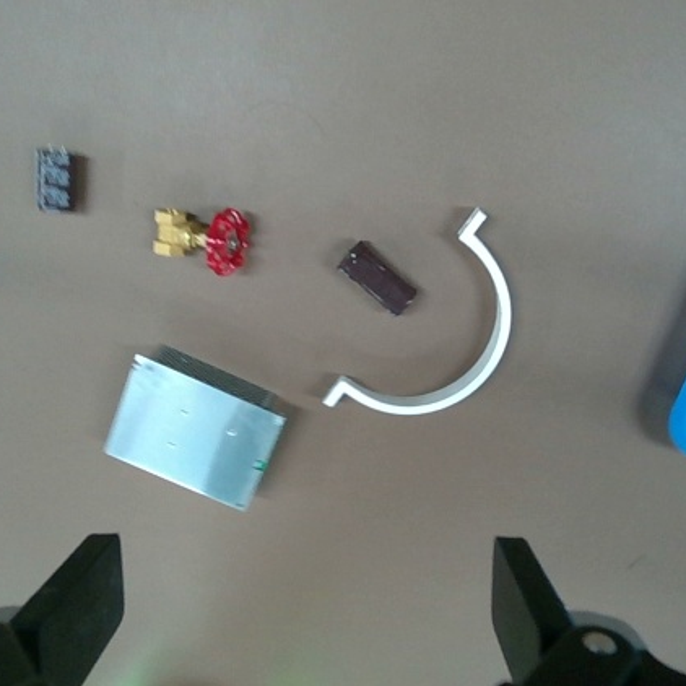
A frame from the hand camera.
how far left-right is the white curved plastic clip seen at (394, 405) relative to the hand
5 centimeters to the right, roughly.

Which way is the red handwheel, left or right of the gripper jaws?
From what I can see, left.

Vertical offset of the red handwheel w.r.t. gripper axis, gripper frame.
Shift 10 centimeters up to line up.

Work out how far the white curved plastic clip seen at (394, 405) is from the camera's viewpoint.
I'd say 52 centimeters.

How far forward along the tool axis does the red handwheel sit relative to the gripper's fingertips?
32 centimeters or so.

